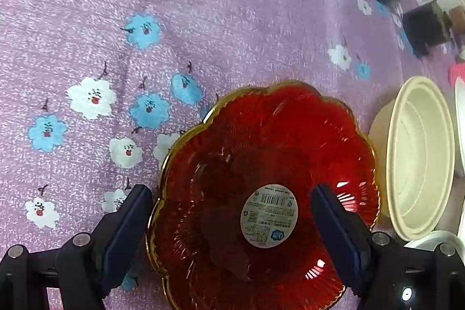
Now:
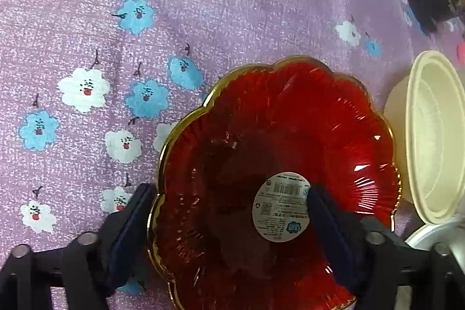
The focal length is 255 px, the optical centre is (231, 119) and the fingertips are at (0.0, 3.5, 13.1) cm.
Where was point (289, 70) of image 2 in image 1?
[282, 93]
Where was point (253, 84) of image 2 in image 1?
[249, 105]
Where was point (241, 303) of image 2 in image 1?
[226, 301]
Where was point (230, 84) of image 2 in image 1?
[228, 104]
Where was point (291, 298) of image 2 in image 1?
[272, 300]
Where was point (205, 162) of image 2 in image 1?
[201, 172]
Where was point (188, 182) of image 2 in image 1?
[185, 189]
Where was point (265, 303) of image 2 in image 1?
[248, 303]
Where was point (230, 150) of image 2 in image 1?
[224, 163]
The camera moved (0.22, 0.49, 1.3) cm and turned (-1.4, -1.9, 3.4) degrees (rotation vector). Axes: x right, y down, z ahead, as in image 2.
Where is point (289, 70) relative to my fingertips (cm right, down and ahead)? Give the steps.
Same point in image 1: (282, 93)
Lens distortion: too large to triangulate
Depth by eye: about 12.5 cm
Right of the camera: about 3.0 cm
Down from the camera: about -2.5 cm
Offset = (right, down, depth) - fingertips = (3.0, -2.5, 12.5) - (0.0, 3.5, 13.1) = (3.0, -6.0, -0.6) cm
Would the fingertips close on that exact spot? no
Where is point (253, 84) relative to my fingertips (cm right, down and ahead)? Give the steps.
Same point in image 1: (249, 105)
Lens distortion: small
With the camera's turn undone = (249, 105) rotated by (1.4, 1.9, -3.4) degrees = (257, 97)
Shift in y = 97 - 84 = 13 px
Pixels from centre = 97 - 119 = -22 px
Depth = (focal length * move down - pixels from centre * move ahead) / shift = (255 * 0.49 - (-22) * 1.3) / 13 = (124.95 - (-28.6)) / 13 = 153.55 / 13 = 11.8 cm
Right of the camera = (x - centre x) * depth / focal length = (253 - 231) * 11.8 / 255 = 1.0 cm
Down from the camera = (y - centre y) * depth / focal length = (84 - 119) * 11.8 / 255 = -1.6 cm
Offset = (right, down, depth) - fingertips = (1.0, -1.6, 11.8) - (0.0, 3.5, 13.1) = (1.0, -5.1, -1.3) cm
Would the fingertips close on that exact spot? no
